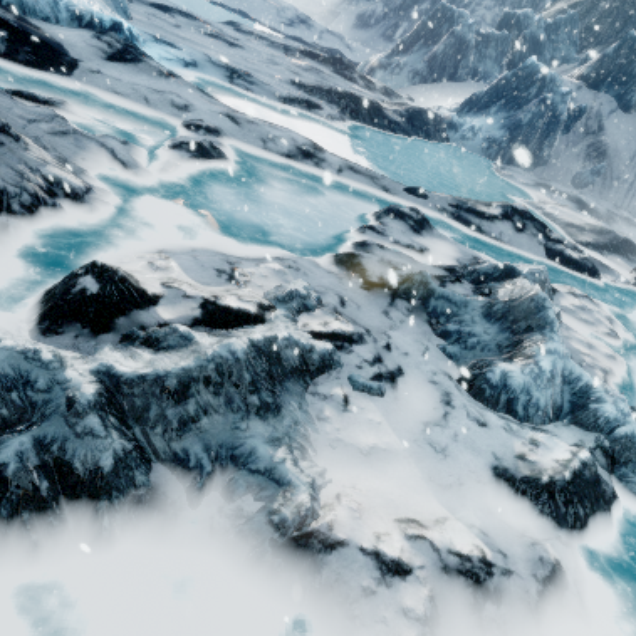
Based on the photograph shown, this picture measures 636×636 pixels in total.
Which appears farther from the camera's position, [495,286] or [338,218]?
[338,218]

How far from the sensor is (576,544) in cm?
518

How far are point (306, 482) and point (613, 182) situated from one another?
36.6 metres

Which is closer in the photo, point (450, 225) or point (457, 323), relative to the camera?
point (457, 323)

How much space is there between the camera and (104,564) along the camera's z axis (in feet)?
12.2

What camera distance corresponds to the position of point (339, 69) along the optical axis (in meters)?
36.5

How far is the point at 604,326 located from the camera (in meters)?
11.7

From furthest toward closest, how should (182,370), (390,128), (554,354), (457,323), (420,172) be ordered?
(390,128) > (420,172) > (457,323) > (554,354) > (182,370)

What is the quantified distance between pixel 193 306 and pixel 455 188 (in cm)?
1813

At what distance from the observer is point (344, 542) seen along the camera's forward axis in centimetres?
413

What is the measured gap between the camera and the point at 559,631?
13.9 ft

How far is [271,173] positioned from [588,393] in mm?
9299

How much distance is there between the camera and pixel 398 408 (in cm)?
621

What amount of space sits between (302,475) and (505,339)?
457 cm

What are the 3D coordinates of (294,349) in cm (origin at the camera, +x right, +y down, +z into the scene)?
(-23, 38, 602)

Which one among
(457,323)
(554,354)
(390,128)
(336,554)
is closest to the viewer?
(336,554)

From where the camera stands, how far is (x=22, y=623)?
3.29m

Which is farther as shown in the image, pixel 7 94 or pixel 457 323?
pixel 7 94

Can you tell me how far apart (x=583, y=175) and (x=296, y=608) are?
36897 mm

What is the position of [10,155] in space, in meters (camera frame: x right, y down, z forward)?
(-4.02, -2.10, 7.85)

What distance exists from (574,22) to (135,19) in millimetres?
42265

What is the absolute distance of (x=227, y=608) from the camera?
3.71 m

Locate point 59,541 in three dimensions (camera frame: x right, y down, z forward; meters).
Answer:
(-1.73, 1.53, 3.67)
